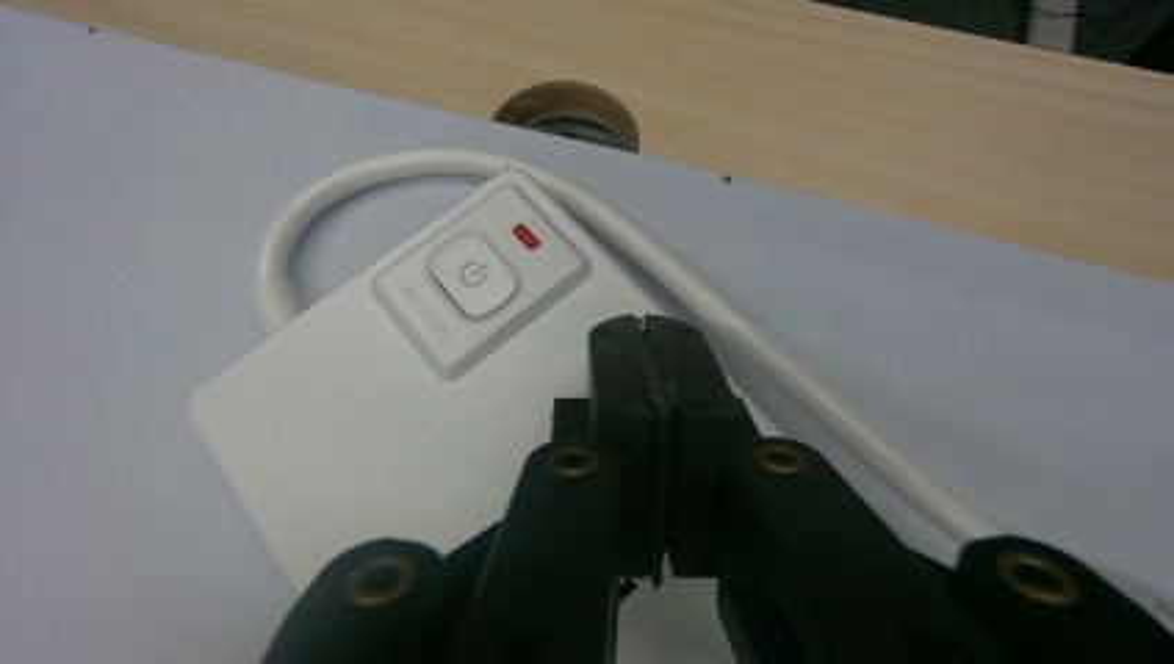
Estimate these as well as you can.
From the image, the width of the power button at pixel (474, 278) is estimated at 0.012 m.
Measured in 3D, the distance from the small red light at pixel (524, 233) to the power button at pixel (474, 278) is 0.014 m.
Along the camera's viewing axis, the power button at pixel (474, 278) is 0.122 m out.
